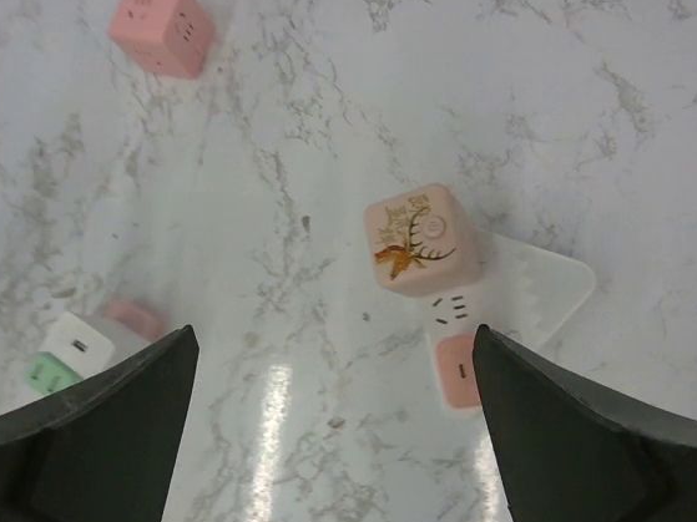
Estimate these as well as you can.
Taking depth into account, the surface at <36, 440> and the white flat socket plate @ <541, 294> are 0.300 m apart.
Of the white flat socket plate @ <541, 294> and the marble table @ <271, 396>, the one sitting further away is the marble table.
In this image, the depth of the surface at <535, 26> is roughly 0.407 m.
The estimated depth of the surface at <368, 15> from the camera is 0.443 m.
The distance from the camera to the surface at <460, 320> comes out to 0.325 m.
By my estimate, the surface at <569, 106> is 0.386 m from the camera.
